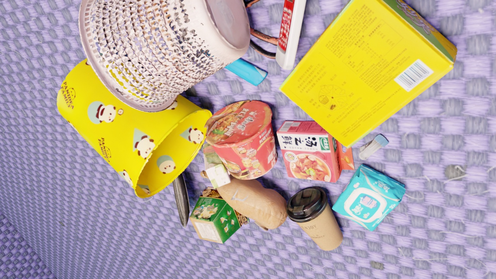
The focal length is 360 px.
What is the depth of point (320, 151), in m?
0.661
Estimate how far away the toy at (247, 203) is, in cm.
79.7
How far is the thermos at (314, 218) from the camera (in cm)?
76.3
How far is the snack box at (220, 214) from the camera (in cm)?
92.4
